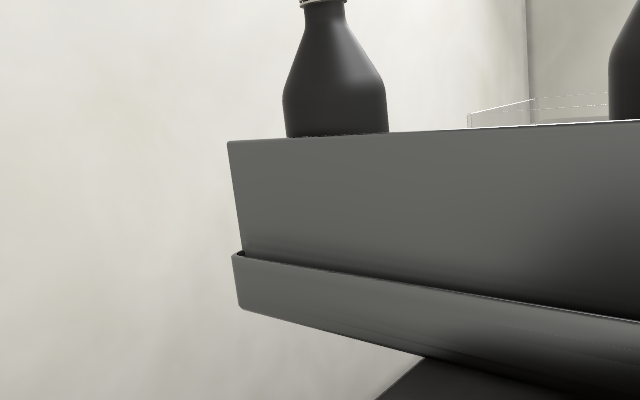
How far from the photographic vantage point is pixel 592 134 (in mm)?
266

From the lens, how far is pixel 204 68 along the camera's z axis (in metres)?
1.122

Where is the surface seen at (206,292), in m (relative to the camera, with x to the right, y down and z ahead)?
(-0.244, 0.199, 1.148)

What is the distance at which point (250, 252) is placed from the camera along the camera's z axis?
46.1 cm

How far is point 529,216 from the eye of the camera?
0.296m

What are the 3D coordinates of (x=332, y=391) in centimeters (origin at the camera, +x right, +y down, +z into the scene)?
(3.5, 53.4, 149.0)

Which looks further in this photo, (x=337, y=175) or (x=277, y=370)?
(x=277, y=370)

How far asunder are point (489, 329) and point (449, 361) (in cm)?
3.9

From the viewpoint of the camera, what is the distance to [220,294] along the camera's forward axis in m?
1.178

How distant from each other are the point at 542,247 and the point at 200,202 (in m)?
0.914

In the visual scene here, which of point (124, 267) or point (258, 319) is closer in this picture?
point (124, 267)

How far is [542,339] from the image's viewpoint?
0.946ft

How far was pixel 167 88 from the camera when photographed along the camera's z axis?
1057 millimetres

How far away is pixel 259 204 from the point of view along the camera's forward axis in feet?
1.444

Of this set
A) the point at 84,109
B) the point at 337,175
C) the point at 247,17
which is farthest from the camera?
the point at 247,17

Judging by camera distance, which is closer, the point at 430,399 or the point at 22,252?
the point at 430,399

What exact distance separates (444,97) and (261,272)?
5.303 ft

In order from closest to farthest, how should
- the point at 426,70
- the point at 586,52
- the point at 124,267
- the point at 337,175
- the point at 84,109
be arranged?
1. the point at 337,175
2. the point at 84,109
3. the point at 124,267
4. the point at 426,70
5. the point at 586,52

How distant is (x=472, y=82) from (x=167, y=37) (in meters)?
1.364

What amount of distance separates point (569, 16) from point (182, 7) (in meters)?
1.918

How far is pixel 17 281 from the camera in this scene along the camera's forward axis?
86.2 centimetres

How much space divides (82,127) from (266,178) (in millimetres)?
636

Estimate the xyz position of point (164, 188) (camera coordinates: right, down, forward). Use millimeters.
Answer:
(-309, -23, 1061)
